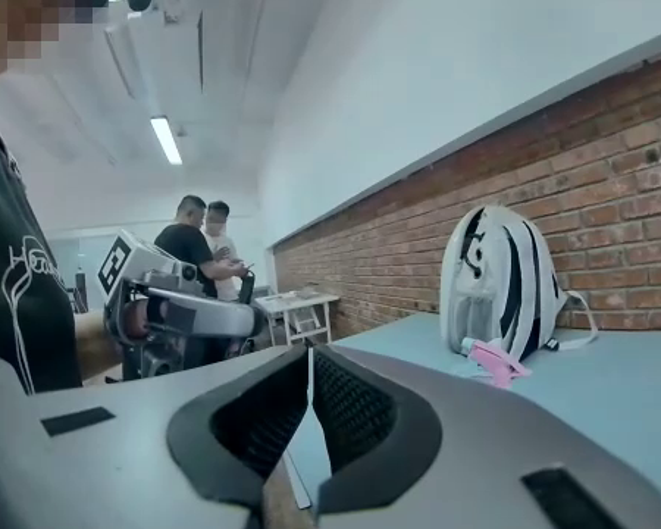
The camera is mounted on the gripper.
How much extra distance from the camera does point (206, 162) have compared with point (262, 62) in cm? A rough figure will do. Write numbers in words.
One hundred eighty-three centimetres.

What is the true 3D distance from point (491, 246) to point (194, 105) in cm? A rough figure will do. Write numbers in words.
Three hundred sixteen centimetres.

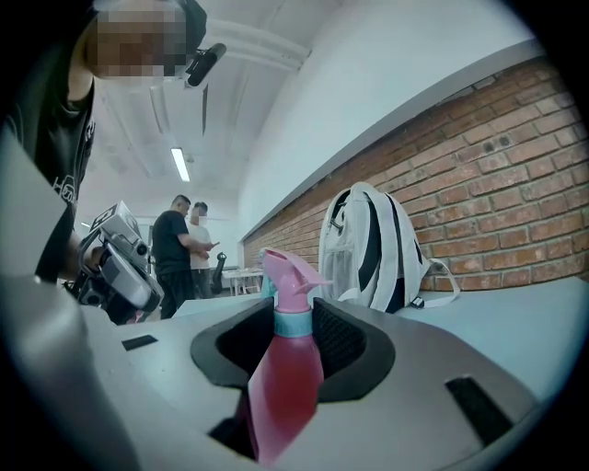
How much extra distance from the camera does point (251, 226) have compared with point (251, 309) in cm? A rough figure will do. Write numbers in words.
Two hundred nineteen centimetres.

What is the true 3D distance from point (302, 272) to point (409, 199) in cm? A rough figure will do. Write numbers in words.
Sixty-one centimetres.

